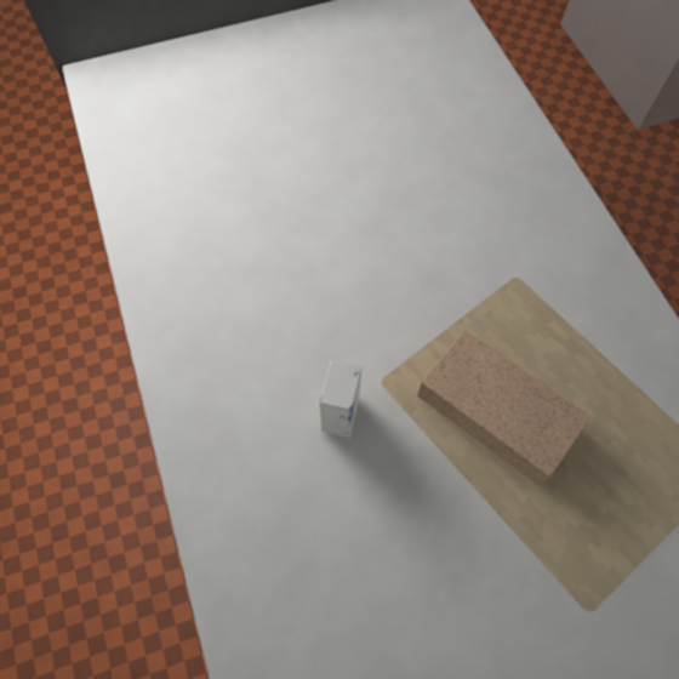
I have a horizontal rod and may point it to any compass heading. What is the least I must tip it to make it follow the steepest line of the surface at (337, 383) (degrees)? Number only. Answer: 0
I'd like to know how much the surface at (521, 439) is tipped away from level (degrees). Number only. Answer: 0
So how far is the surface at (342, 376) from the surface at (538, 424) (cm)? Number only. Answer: 24.1
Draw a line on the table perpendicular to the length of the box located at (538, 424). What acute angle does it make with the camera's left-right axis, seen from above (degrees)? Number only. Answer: 51
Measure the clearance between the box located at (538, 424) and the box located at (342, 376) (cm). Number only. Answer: 7.4
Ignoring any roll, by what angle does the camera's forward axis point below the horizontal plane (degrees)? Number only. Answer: 64
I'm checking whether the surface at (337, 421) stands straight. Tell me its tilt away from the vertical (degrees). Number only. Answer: 0
